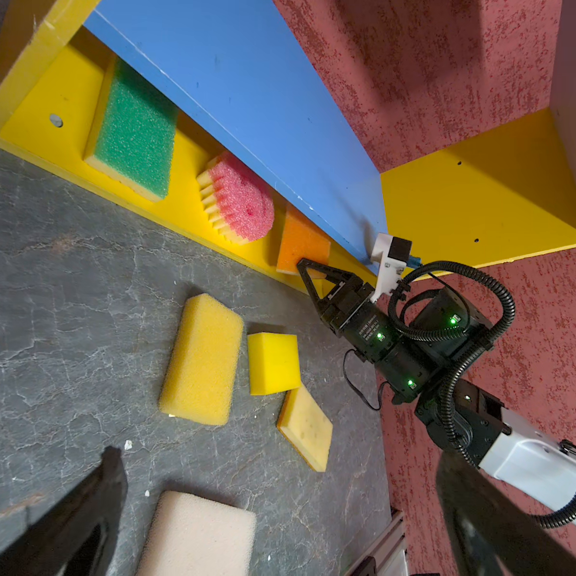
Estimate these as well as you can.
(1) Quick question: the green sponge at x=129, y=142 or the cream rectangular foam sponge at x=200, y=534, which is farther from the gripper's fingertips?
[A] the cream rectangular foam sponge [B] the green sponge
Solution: B
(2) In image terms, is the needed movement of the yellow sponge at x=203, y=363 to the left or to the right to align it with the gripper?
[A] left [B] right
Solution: B
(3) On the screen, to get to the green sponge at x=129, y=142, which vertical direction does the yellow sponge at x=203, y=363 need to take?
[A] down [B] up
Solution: B
